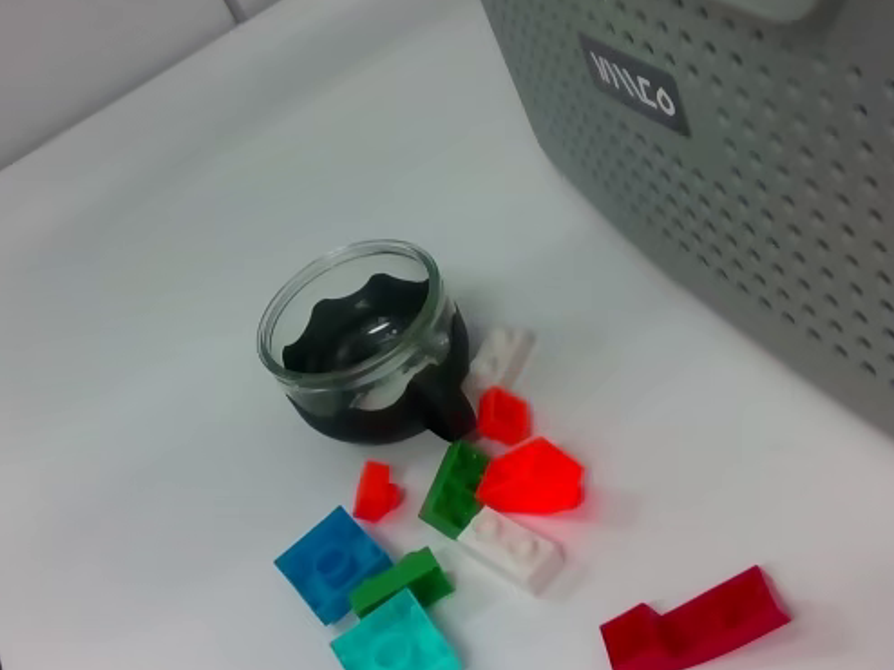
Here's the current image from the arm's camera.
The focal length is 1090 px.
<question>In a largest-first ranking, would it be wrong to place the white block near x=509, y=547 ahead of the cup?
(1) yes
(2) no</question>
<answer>(1) yes</answer>
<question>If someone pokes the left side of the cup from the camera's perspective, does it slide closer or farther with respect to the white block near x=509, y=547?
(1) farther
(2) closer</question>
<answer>(2) closer</answer>
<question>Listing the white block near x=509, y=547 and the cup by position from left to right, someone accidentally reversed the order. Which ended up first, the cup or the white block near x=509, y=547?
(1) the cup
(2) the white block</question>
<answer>(2) the white block</answer>
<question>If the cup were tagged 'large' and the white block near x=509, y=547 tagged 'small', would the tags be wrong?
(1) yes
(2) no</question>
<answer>(2) no</answer>
